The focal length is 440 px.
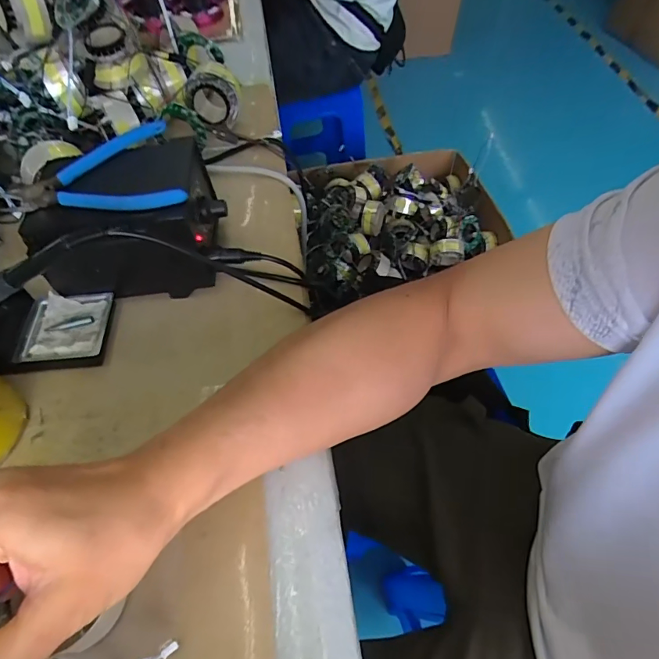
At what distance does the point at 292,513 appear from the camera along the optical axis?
29.1 centimetres

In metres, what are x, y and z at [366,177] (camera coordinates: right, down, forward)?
(0.079, -0.330, 0.993)

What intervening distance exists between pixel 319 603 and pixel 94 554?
14.2cm

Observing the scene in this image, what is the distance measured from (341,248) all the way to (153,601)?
71.6cm

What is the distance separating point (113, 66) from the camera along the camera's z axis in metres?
0.482

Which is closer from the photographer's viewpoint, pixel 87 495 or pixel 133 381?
pixel 87 495

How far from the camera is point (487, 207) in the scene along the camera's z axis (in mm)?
990

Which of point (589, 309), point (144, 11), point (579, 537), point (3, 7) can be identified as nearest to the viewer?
point (589, 309)

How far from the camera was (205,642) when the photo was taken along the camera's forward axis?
24.8 cm

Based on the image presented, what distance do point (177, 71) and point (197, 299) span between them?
0.315 m

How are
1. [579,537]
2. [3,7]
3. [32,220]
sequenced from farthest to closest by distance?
[3,7]
[32,220]
[579,537]

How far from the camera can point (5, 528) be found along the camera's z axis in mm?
170

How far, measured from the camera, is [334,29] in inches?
42.27

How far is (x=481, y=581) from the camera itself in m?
0.392

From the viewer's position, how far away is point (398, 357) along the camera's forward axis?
0.304 metres

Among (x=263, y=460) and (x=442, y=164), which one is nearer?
(x=263, y=460)

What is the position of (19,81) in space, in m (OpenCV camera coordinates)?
(-0.325, -0.256, 0.465)

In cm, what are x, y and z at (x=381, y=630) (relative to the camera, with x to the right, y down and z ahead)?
(10.6, 61.6, 84.3)

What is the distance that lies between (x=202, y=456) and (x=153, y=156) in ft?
0.949

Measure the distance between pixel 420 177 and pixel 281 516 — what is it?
3.152 feet

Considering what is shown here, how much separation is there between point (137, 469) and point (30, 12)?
48.9 centimetres

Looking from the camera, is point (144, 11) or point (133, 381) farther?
point (144, 11)

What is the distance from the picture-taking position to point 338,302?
0.876 metres
